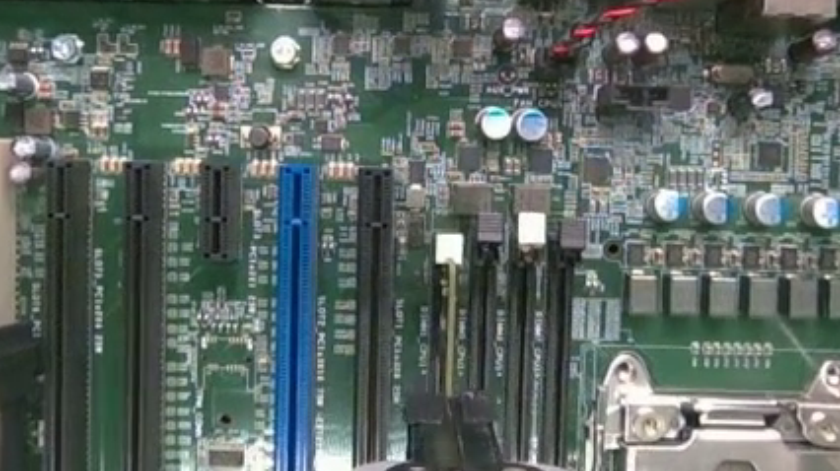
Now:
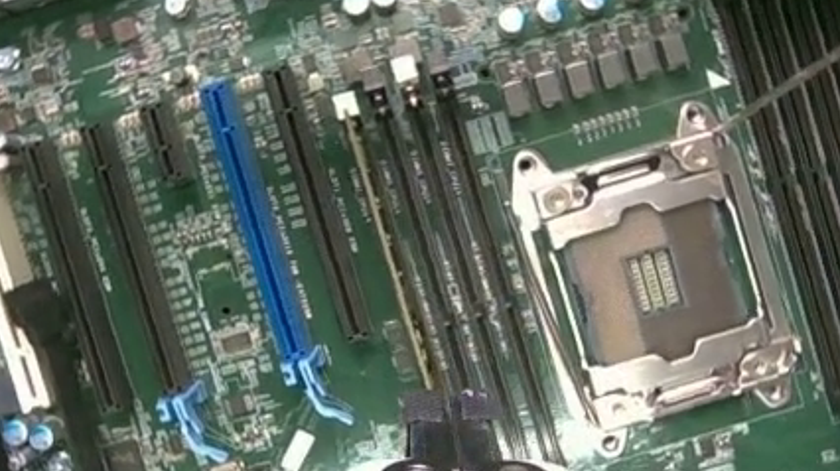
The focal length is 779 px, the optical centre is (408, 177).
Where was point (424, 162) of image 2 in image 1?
[511, 329]
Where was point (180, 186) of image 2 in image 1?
[220, 264]
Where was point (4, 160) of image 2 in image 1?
[26, 171]
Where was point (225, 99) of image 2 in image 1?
[307, 186]
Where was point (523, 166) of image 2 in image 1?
[621, 370]
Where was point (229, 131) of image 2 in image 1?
[300, 224]
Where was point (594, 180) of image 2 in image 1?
[698, 415]
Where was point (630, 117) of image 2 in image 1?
[761, 354]
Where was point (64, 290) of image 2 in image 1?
[46, 335]
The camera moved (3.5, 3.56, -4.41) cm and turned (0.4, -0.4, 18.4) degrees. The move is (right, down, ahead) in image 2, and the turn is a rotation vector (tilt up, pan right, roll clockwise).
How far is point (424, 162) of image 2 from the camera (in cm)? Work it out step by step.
In image 1: (511, 329)
Lens distortion: small
Corrected for the turn = (511, 329) rotated by (-0.4, 0.4, -18.4) degrees = (560, 293)
Parallax in x = 560 - 424 = 136 px
Pixels from centre = 560 - 408 = 152 px
Depth = (focal length * move right - pixels from centre * move ahead) / parallax = (779 * 3.5 - 152 * (-4.41)) / 136 = (2726.5 - (-670.32)) / 136 = 3396.82 / 136 = 25.0 cm
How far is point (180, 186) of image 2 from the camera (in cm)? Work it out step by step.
In image 1: (220, 264)
Lens distortion: small
Corrected for the turn = (220, 264) rotated by (-0.4, 0.4, -18.4) degrees = (263, 323)
Parallax in y = 323 - 186 = 137 px
Pixels from centre = 323 - 177 = 146 px
Depth = (focal length * move down - pixels from centre * move ahead) / parallax = (779 * 3.56 - 146 * (-4.41)) / 137 = (2773.24 - (-643.86)) / 137 = 3417.1 / 137 = 24.9 cm
